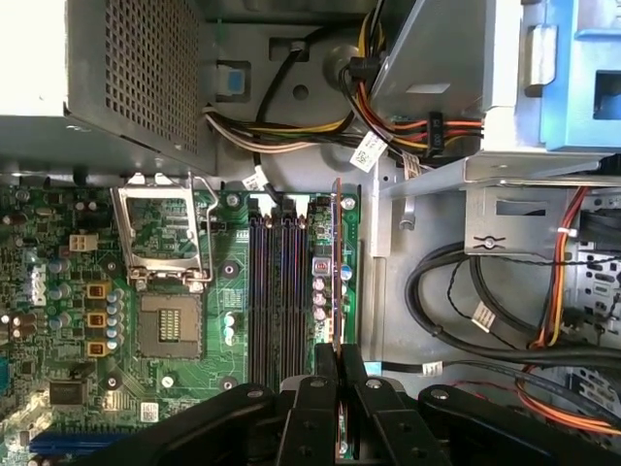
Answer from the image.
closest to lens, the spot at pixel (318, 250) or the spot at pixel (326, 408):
The spot at pixel (326, 408).
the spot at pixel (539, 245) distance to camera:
19.8 centimeters.
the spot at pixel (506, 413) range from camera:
9.5 centimeters.
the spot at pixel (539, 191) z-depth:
19.8 centimeters.
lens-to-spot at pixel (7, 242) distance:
24.2 centimeters.
